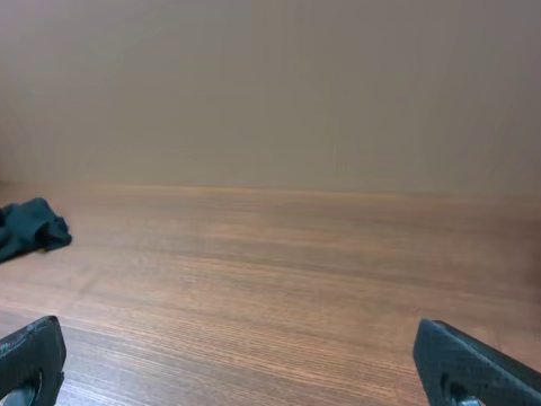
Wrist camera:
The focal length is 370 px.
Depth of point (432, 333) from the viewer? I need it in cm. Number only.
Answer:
9.1
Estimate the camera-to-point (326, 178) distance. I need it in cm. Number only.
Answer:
63.3
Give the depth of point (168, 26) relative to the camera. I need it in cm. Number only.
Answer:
58.8
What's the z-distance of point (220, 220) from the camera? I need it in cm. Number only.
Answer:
57.9
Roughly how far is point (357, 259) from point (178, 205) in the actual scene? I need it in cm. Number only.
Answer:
33.7
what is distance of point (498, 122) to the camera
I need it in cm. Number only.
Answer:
51.8
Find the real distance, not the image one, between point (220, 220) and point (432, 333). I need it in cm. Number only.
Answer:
50.2
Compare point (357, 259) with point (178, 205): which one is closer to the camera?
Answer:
point (357, 259)
